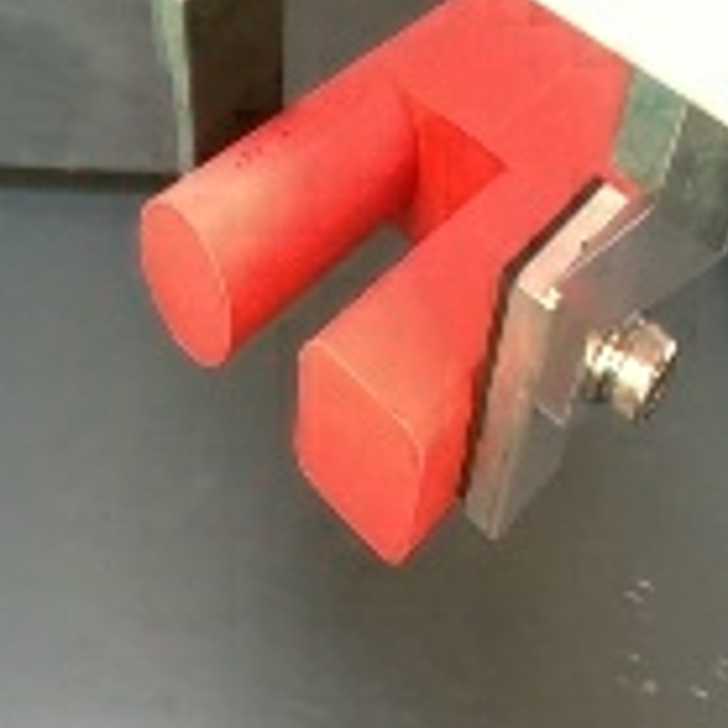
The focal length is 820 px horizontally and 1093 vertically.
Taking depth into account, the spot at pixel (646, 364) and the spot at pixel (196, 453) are 149 millimeters apart.
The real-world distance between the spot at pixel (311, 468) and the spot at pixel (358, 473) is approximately 12 millimeters.
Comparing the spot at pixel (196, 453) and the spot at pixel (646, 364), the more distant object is the spot at pixel (196, 453).
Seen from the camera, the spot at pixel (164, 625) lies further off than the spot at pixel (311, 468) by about 64 millimeters.
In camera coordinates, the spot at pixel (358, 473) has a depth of 137 millimeters.
